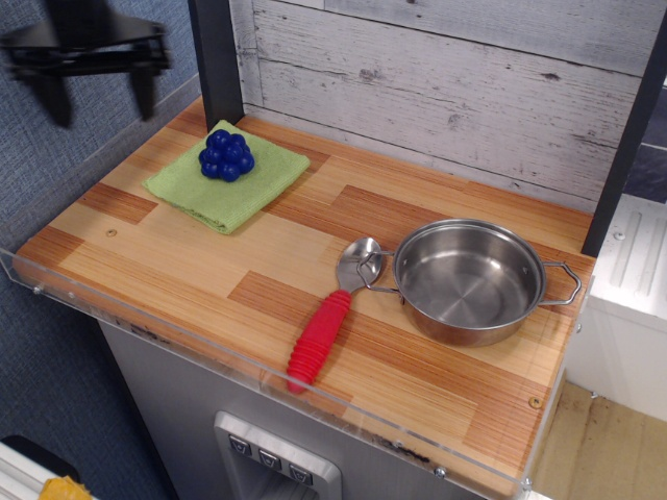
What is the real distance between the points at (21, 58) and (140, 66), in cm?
7.3
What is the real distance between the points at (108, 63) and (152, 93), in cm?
3.3
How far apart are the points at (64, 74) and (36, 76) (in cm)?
1.8
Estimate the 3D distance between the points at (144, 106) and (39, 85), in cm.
6.6
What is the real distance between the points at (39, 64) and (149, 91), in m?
0.068
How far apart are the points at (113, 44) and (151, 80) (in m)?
0.033
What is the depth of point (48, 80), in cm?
40.4
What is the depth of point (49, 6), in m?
0.366
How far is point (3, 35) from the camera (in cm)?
39.3
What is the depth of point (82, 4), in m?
0.368
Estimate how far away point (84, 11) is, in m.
0.372
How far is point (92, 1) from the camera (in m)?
0.370
